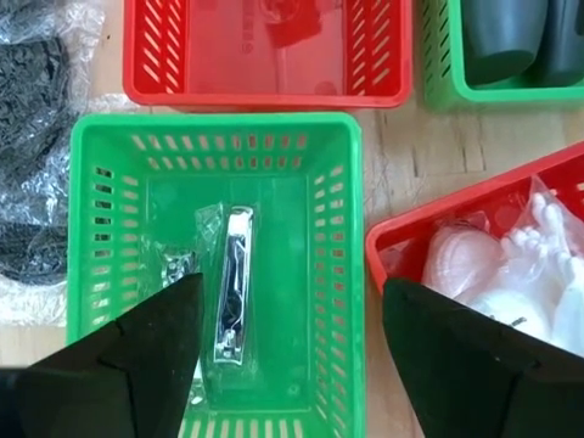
> Should the hand be moved left or right to match up with the green basket at (159, 164)?
Left!
> Along the gripper's pointing direction, would the red basket at (235, 54) lie beyond a 70 mm advance? Yes or no?
Yes
> In the direction the fingers point, how far is the green basket at (159, 164) ahead of the jaws?
95 mm from the fingertips.
